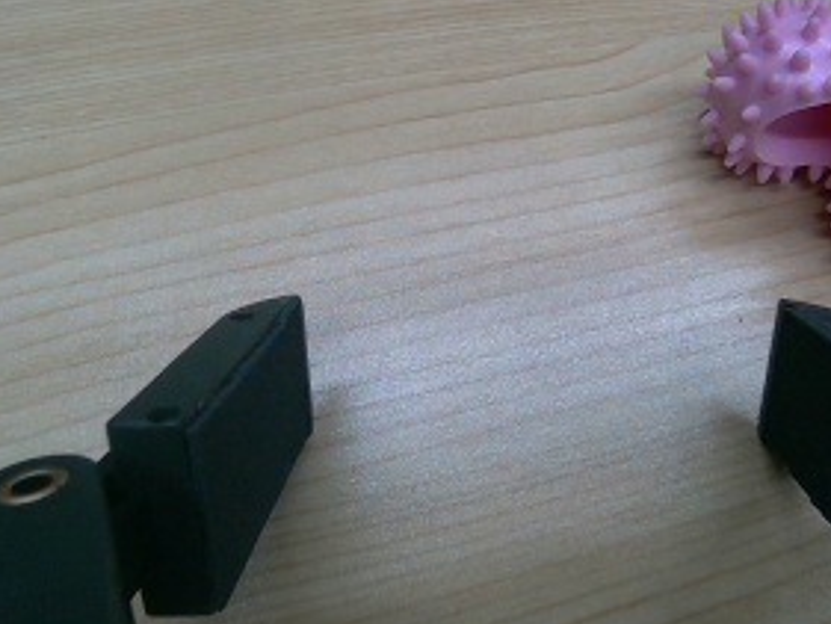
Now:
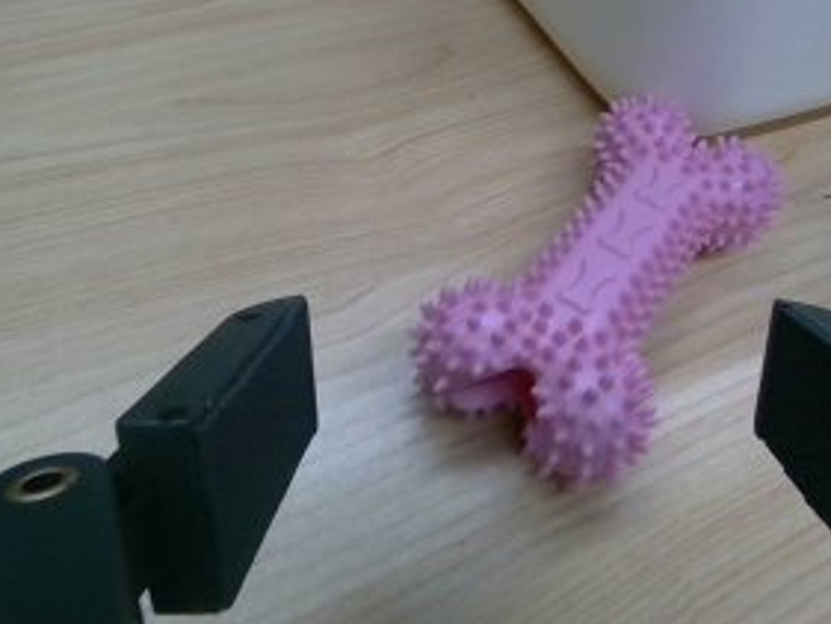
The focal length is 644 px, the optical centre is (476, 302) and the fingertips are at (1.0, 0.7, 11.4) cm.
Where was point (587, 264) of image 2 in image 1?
out of view
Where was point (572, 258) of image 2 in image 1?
out of view
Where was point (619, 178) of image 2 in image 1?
out of view
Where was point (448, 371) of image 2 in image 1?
[764, 92]
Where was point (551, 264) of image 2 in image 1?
out of view
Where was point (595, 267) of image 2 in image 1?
out of view
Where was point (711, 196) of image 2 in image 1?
out of view
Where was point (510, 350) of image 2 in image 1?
out of view
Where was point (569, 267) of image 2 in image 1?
out of view
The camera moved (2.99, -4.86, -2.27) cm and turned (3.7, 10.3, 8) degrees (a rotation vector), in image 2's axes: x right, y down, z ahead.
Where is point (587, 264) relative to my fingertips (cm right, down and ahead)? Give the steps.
Match in image 1: out of view, so can't triangulate
Estimated depth ≈ 15.3 cm
Right of the camera = (x - centre x) · depth / focal length = (587 - 476) · 15.3 / 644 = 2.6 cm
Down from the camera = (y - centre y) · depth / focal length = (264 - 302) · 15.3 / 644 = -0.9 cm
Offset = (right, down, depth) - fingertips = (2.6, -0.9, 15.3) - (1.0, 0.7, 11.4) = (1.6, -1.6, 3.9) cm
If I closed now, would that point be between the fingertips? no
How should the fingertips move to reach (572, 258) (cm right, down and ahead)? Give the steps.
Match in image 1: out of view, so can't triangulate
Estimated depth ≈ 15.4 cm
Right of the camera = (x - centre x) · depth / focal length = (572 - 476) · 15.4 / 644 = 2.3 cm
Down from the camera = (y - centre y) · depth / focal length = (258 - 302) · 15.4 / 644 = -1.1 cm
Offset = (right, down, depth) - fingertips = (2.3, -1.1, 15.4) - (1.0, 0.7, 11.4) = (1.3, -1.8, 4.0) cm
If I closed now, would that point be between the fingertips? no
